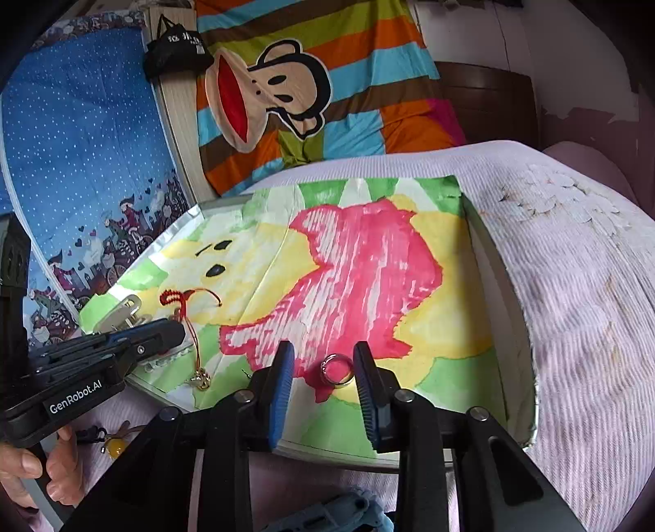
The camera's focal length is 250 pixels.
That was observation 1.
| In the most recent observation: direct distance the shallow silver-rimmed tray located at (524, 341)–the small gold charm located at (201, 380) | 0.19 metres |
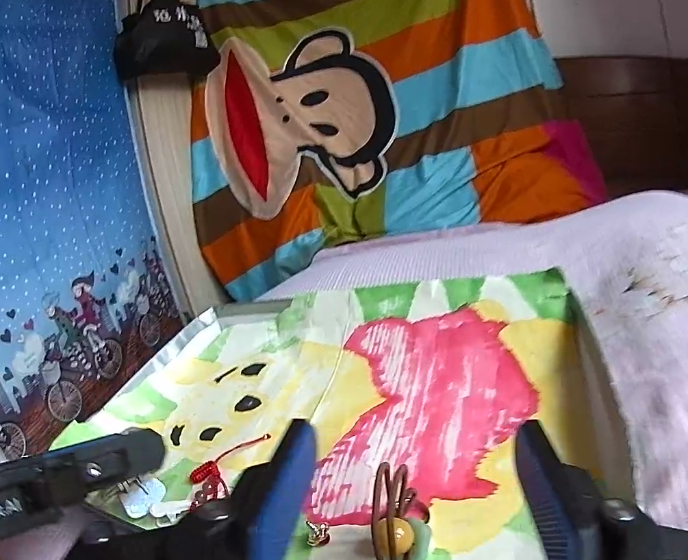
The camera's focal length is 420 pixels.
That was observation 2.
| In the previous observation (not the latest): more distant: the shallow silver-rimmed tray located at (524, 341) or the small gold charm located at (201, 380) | The small gold charm |
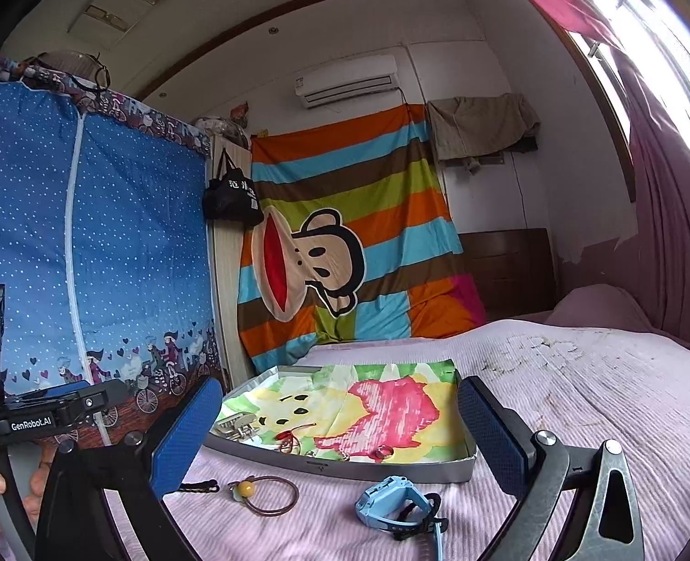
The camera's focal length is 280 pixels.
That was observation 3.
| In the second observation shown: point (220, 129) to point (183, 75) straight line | 0.27 metres |
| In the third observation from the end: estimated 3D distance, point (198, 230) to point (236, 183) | 0.98 metres |
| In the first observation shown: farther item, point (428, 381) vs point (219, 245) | Point (219, 245) |
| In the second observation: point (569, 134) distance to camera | 1.17 metres |
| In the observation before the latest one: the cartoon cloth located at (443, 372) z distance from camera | 0.28 metres |
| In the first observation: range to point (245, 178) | 1.10 metres |
